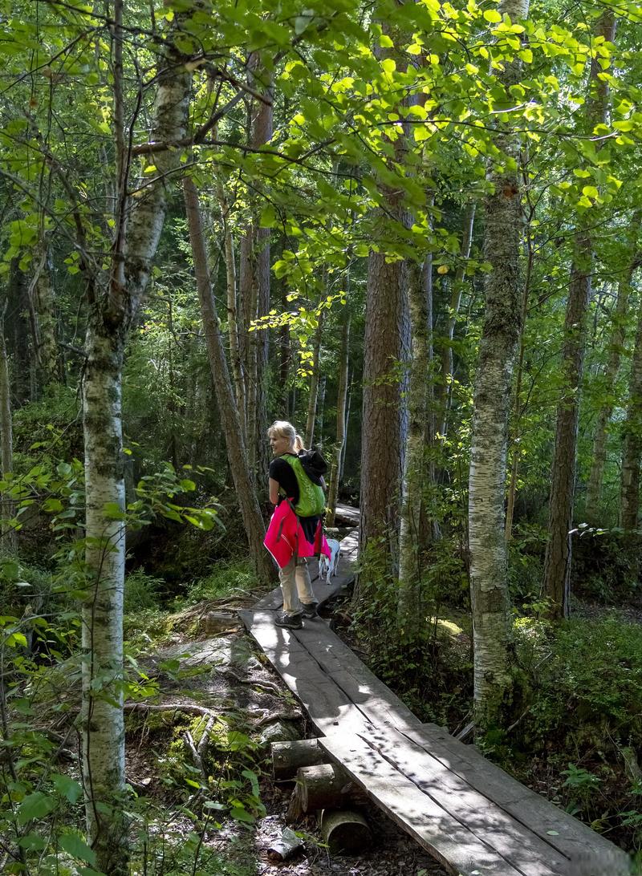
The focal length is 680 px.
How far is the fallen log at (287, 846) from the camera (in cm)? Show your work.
Opposite edges: (295, 832), (269, 859)
Actual size: about 25.2 cm
Size in pixels = sqrt((295 - 269)^2 + (859 - 832)^2) = 37 px
Distance = focal length * actual size / size in pixels = 680 * 25.2 / 37 = 463.1 cm
